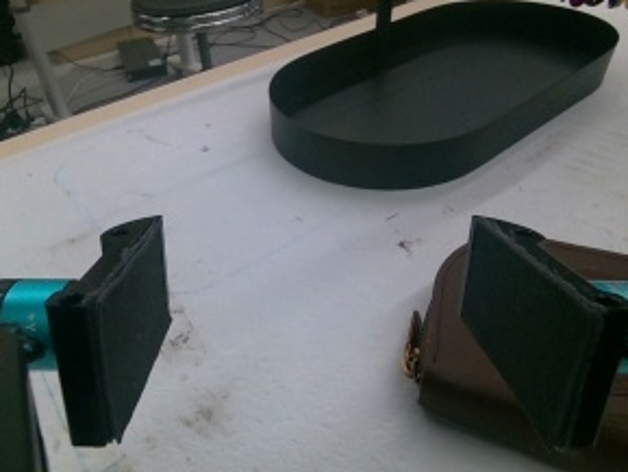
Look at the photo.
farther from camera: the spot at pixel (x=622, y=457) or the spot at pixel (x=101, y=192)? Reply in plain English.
Between the spot at pixel (x=622, y=457) and the spot at pixel (x=101, y=192), the more distant from the lens is the spot at pixel (x=101, y=192).
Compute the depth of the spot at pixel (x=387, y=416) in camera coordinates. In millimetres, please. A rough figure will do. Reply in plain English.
The distance between the lens and the spot at pixel (x=387, y=416) is 174 millimetres.
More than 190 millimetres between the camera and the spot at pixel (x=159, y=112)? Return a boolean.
True
